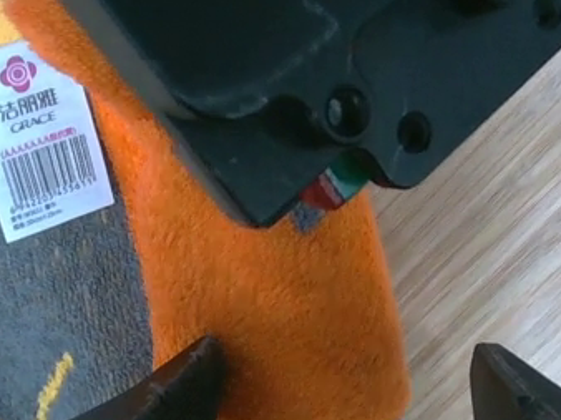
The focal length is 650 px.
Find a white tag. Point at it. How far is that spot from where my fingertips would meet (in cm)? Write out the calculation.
Where the fingertips would meet: pixel (352, 356), depth ≈ 14.9 cm
White tag: pixel (27, 110), depth ≈ 16.2 cm
Forward = object depth - fingertip depth = 16.2 - 14.9 = 1.3 cm
Right of the fingertips ≈ -8.2 cm
Down from the fingertips ≈ -6.0 cm
Distance = √(forward² + right² + down²) = √(1.3² + (-8.2)² + (-6.0)²) = 10.2 cm
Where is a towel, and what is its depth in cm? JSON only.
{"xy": [5, 337], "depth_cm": 16.7}
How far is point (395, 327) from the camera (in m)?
0.16
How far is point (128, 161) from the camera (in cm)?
16.1
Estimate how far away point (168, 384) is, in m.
0.11
